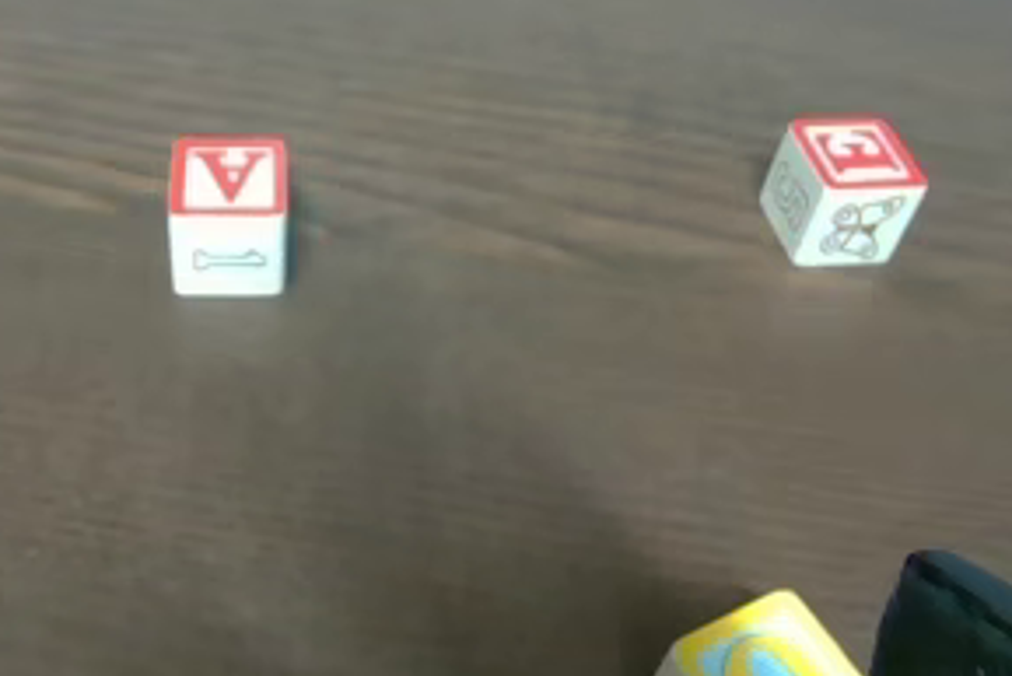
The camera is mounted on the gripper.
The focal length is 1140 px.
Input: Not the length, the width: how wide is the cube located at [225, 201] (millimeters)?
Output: 29 millimetres
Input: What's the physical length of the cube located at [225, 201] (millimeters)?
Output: 42 millimetres
